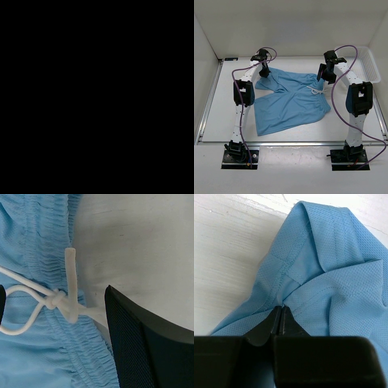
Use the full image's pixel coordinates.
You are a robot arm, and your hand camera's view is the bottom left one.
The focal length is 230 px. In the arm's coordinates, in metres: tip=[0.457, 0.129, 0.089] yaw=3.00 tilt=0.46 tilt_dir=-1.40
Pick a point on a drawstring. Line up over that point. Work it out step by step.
Drawstring: pixel (58, 299)
Where the gripper would land: (64, 261)
Gap right in the picture ≈ -0.005 m
Gap up in the picture ≈ -0.037 m
Picture right, in the arm's axes = (cos(yaw), sin(yaw)) = (cos(3.00), sin(3.00)) = (-0.990, 0.141)
Picture up, in the arm's axes = (-sin(yaw), cos(yaw)) = (-0.141, -0.990)
Move = gap right × picture right + gap up × picture up = -0.005 × (-0.990, 0.141) + (-0.037) × (-0.141, -0.990) = (0.010, 0.036) m
Goal = tip + move = (0.457, 0.129) + (0.010, 0.036) = (0.467, 0.165) m
Length of the move = √(0.010² + 0.036²) = 0.037 m
Lined up before moving (within 0.02 m)? 0.037 ≥ 0.02, so no
